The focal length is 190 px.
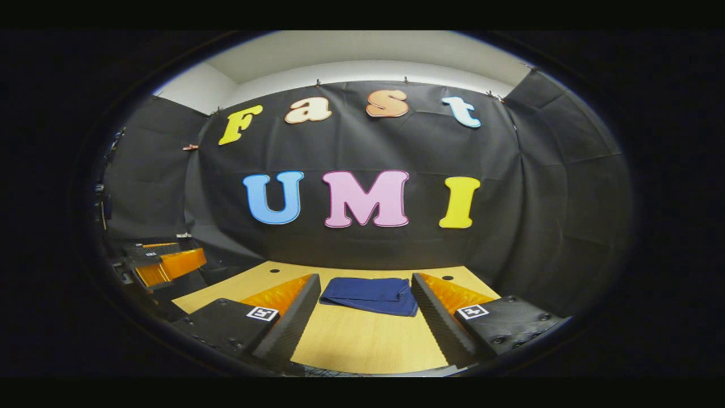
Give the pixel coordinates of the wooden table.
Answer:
[362,345]

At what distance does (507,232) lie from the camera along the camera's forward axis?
2.366 ft

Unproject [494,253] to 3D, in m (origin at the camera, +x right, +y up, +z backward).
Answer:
(0.700, -0.272, -0.754)

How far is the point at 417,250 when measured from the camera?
0.797 metres

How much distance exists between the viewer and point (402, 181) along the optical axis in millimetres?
744

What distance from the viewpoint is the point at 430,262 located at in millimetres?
807

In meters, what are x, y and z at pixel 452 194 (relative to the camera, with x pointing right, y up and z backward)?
(0.396, 0.070, -0.737)

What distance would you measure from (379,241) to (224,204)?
0.790m

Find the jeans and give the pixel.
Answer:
[369,295]

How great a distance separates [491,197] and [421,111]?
57.6 cm

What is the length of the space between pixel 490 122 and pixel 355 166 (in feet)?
2.498

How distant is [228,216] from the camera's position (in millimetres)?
721

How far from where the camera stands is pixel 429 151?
71.7 centimetres

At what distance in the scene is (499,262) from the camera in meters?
0.756

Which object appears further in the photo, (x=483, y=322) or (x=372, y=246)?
(x=372, y=246)

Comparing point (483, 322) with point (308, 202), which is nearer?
point (483, 322)

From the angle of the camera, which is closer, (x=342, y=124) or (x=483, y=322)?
(x=483, y=322)

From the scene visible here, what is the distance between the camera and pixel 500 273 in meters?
0.764

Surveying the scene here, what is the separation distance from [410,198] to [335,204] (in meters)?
0.324
